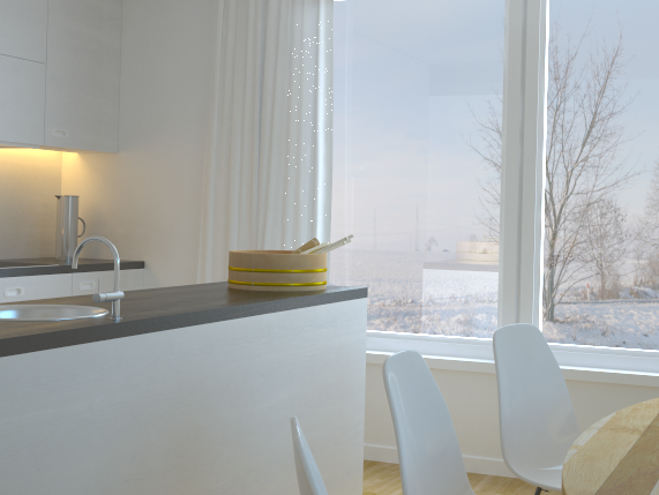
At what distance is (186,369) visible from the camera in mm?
2937

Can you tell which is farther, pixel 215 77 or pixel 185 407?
pixel 215 77

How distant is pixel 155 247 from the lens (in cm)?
575

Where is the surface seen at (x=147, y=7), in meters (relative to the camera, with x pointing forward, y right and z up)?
(5.75, -1.01, 1.34)

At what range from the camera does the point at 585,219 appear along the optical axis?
4.80 m

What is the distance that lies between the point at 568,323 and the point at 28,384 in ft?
10.1

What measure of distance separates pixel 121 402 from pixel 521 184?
2.80 metres

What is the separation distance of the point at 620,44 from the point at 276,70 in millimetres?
1750

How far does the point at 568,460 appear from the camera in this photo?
7.08ft

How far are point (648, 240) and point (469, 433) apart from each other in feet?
4.17

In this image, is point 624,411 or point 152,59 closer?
point 624,411

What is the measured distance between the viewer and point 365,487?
15.4 feet

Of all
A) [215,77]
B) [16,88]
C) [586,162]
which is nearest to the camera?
[586,162]

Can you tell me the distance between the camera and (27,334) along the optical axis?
2381 mm

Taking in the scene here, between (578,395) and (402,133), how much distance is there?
5.16 ft

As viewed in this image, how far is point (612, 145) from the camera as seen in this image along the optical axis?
4.74 meters

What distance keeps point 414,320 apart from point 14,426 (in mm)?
3067

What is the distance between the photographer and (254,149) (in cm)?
537

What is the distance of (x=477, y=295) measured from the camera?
5043 millimetres

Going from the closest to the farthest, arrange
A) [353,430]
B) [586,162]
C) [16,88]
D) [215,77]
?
1. [353,430]
2. [586,162]
3. [16,88]
4. [215,77]

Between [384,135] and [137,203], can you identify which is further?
[137,203]

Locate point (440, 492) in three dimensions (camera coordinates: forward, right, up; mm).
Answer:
(2585, 280, -615)

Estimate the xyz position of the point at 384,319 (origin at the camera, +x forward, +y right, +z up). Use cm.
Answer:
(526, 29, -37)
